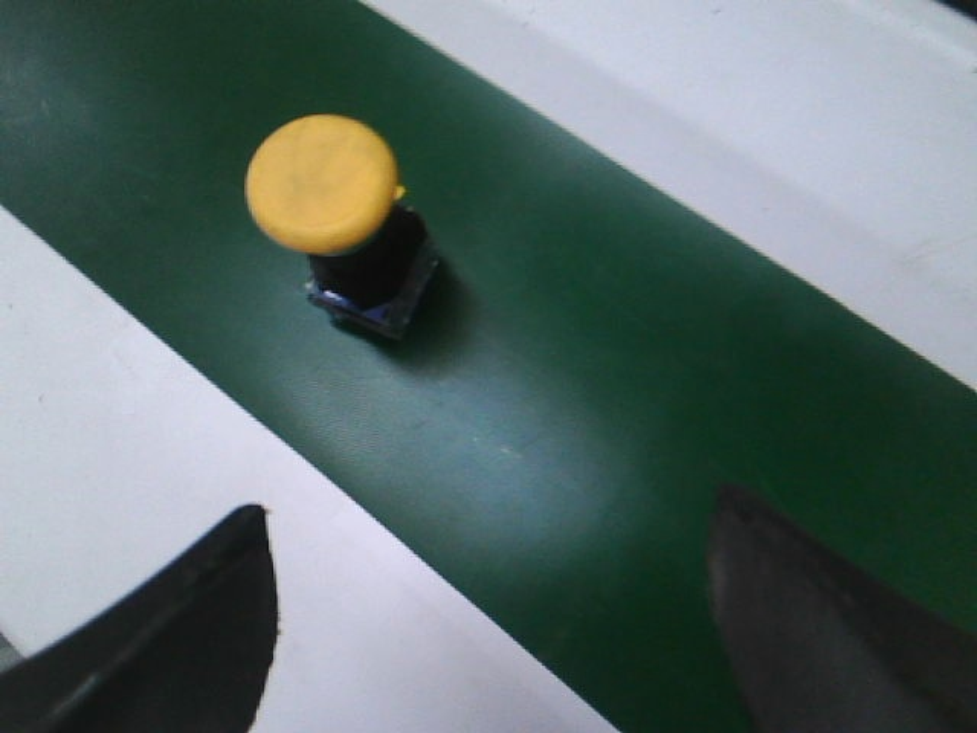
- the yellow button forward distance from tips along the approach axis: 88 millimetres
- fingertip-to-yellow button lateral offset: 43 millimetres left
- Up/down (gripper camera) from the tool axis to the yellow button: up
